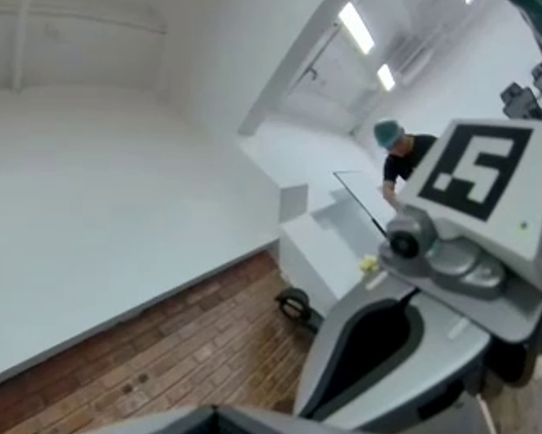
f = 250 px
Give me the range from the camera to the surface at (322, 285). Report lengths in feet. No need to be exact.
About 5 feet
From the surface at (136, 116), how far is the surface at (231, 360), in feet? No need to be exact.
About 5 feet
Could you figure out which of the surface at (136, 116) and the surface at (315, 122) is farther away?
The surface at (315, 122)
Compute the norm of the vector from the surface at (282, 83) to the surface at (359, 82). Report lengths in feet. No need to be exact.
About 12 feet
